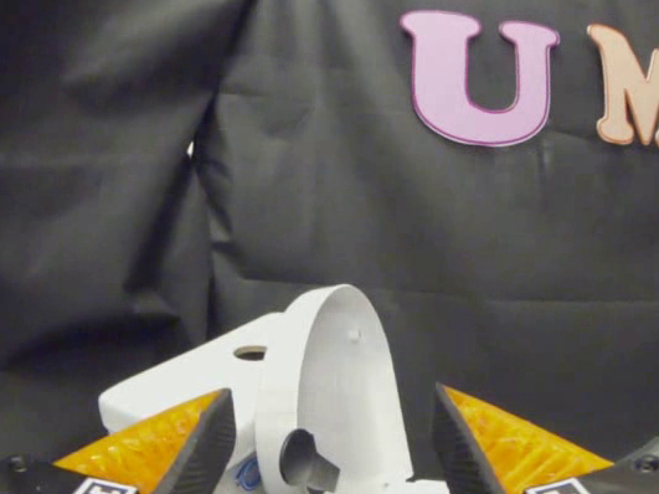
- Does point column 10, row 271 lie farther from the camera than point column 268, row 154? Write 1 for yes and 0 for no.
- 0
- Range to point column 488, row 22? Tell me briefly.
- About 62.9cm.
- Length of the straight line joining point column 10, row 271 and point column 122, row 241? Tell me briefly.
- About 15.4cm.
- Which has the lower depth value, point column 75, row 149 or point column 655, row 330? Tell me briefly.
- Pretty sure it's point column 75, row 149.
- In terms of depth, which comes first from the camera: point column 122, row 241 or point column 448, row 363? Tell me briefly.
- Point column 122, row 241, by the look of it.
